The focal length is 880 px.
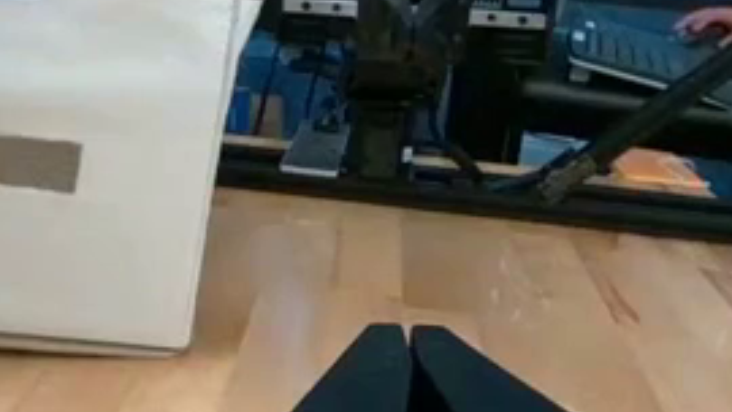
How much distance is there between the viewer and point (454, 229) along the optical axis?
2.438 ft

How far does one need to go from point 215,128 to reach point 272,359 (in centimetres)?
14.0

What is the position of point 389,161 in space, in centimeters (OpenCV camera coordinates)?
(1.8, -3.9, 77.2)

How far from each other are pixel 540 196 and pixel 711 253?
0.484ft

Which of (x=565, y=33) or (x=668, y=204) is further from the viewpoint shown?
(x=565, y=33)

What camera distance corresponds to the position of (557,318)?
59.4 centimetres

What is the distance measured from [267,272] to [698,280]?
332 mm

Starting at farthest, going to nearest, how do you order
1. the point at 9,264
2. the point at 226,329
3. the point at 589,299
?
the point at 589,299
the point at 226,329
the point at 9,264

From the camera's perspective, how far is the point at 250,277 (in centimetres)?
60.1

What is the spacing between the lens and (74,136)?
425 millimetres

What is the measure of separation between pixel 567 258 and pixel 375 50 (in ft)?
0.810

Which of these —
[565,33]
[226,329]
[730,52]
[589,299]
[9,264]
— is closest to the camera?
[9,264]

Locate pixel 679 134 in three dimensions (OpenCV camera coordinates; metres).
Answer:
(0.373, -0.086, 1.085)

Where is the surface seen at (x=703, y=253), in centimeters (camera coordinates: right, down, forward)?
(28.0, 4.0, 75.4)

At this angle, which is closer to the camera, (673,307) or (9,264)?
(9,264)

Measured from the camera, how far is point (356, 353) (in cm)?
9.5

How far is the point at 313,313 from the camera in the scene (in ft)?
1.842

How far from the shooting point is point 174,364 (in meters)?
0.482

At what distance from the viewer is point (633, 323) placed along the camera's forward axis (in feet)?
1.964

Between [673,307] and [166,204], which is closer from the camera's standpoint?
[166,204]

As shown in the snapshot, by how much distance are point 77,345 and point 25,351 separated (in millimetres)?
31

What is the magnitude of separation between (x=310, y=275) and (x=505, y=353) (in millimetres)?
152

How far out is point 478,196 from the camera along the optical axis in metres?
0.785
